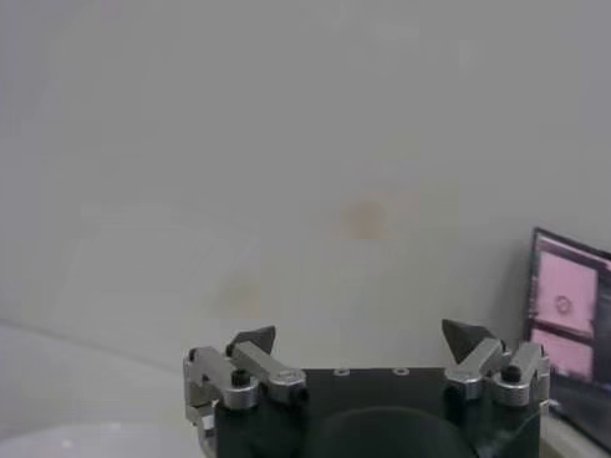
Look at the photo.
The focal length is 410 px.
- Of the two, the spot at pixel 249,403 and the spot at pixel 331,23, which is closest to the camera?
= spot at pixel 249,403
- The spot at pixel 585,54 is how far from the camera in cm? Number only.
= 70.1
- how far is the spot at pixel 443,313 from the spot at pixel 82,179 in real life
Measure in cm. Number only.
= 62.6
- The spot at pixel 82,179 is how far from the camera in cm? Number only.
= 66.6
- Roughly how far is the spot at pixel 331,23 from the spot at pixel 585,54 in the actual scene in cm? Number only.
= 46.6
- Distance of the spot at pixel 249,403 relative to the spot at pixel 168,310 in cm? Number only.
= 55.8
